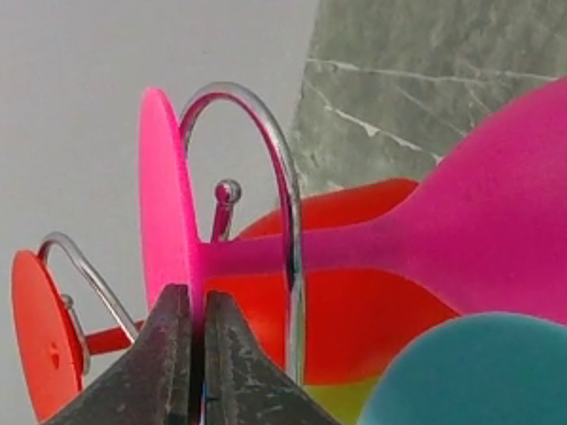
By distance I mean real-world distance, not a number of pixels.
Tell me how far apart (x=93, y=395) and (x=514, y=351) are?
0.059 m

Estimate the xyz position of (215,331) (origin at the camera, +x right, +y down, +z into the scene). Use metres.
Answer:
(-0.011, 0.018, 0.116)

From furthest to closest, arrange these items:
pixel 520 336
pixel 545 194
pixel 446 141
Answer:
pixel 446 141, pixel 545 194, pixel 520 336

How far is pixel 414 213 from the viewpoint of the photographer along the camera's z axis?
0.561 ft

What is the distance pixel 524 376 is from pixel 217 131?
1.728 feet

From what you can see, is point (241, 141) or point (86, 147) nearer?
point (86, 147)

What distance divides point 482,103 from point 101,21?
269 millimetres

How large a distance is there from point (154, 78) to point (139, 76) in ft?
0.044

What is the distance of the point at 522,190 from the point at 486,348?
0.200 feet

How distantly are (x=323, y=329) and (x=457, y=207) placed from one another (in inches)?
3.89

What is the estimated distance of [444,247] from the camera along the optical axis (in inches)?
6.60

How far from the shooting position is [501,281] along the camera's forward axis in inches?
6.57

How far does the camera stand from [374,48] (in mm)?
581

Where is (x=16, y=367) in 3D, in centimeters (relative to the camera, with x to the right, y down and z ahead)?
(-21.9, 12.7, 58.9)

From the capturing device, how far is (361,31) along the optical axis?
59.0 centimetres

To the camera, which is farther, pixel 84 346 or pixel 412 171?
pixel 412 171

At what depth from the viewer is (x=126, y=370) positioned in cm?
9.8

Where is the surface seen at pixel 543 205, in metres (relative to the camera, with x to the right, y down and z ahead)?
(0.055, -0.001, 0.163)

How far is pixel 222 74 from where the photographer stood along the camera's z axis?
59.8 centimetres

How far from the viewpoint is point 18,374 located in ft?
1.947

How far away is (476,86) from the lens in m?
0.512

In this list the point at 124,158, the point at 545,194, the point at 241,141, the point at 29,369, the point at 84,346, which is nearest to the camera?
the point at 545,194

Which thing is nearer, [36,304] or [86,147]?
[36,304]
